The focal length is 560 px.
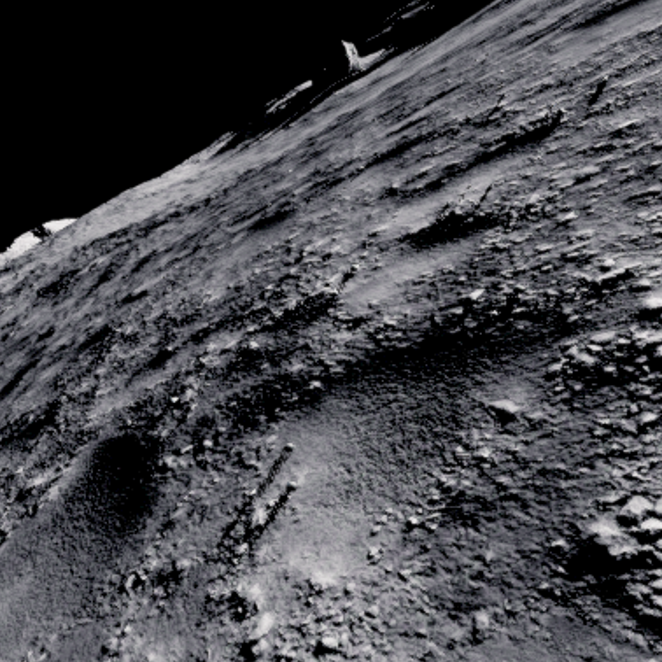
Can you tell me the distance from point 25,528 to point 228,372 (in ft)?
3.91

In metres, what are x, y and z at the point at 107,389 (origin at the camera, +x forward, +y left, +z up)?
(4.28, 1.58, -0.42)

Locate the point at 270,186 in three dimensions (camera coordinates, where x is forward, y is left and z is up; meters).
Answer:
(9.99, 0.99, 2.52)

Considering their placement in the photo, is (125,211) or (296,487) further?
(125,211)

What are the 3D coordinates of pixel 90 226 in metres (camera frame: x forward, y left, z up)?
(33.69, 13.35, 5.90)

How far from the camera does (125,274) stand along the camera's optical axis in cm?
1181

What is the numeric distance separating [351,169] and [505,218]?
3.95 m

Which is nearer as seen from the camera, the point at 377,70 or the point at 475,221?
the point at 475,221

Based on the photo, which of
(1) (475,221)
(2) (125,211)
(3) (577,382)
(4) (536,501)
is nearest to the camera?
(4) (536,501)

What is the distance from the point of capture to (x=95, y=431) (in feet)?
11.6

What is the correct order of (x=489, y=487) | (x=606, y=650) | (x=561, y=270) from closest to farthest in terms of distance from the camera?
(x=606, y=650)
(x=489, y=487)
(x=561, y=270)

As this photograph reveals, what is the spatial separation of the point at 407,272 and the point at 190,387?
1.35 meters

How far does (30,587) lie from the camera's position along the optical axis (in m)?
2.27

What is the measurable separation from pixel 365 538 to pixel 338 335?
124 cm

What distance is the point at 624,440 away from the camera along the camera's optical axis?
1.11 metres

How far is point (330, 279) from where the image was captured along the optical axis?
3.28 metres

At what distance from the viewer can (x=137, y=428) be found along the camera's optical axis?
3.11 meters

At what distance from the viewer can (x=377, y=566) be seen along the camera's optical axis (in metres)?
1.25

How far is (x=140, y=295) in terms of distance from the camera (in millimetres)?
7662

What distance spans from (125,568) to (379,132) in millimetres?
6780

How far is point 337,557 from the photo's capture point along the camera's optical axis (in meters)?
1.36

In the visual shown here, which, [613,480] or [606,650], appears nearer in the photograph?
[606,650]

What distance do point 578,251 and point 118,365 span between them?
3.91 m
